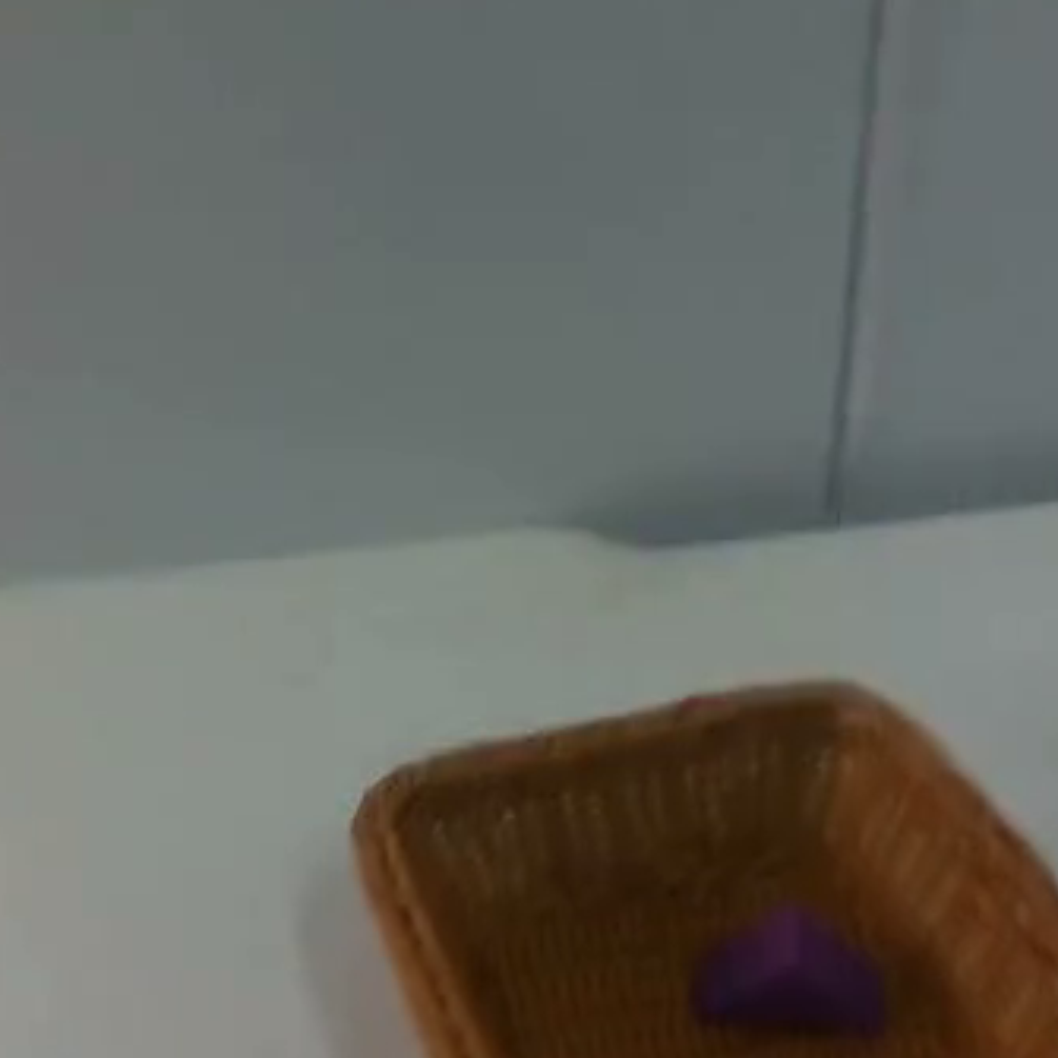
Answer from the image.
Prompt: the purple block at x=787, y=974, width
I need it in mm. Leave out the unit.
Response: 38

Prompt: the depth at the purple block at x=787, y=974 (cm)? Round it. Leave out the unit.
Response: 61

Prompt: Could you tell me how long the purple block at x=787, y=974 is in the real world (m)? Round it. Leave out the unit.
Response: 0.06

